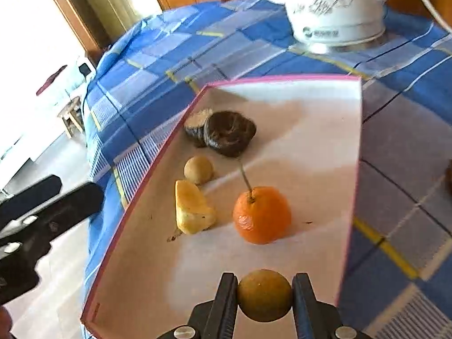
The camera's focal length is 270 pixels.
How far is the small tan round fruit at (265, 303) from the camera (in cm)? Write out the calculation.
Real size ≈ 2.2 cm
Edges: (262, 269), (267, 322)
Size in pixels = √((267 - 262)² + (322 - 269)²) = 53 px
Distance = focal length × real size / size in pixels = 270 × 2.2 / 53 = 11.2 cm
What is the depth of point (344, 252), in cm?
15.8
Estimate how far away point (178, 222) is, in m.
0.209
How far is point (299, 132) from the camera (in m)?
0.261
